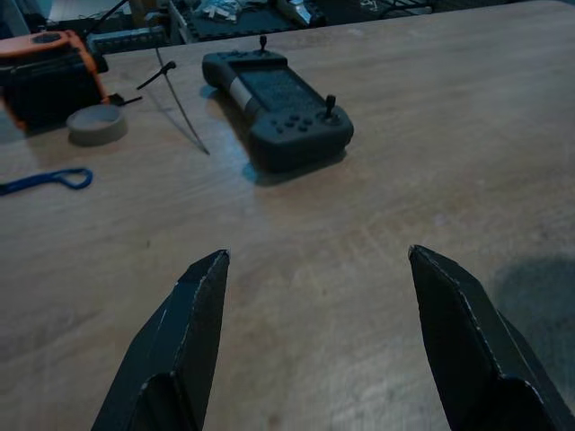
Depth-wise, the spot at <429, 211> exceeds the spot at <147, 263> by four centimetres.
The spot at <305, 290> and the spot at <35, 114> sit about thirty-one centimetres from each other.
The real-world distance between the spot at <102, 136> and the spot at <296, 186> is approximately eighteen centimetres.
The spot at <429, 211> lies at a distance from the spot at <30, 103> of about thirty-six centimetres.
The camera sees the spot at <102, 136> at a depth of thirty-three centimetres.
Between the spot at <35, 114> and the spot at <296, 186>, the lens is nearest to the spot at <296, 186>.
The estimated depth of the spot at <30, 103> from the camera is thirty-four centimetres.
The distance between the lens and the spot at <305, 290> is twenty-two centimetres.
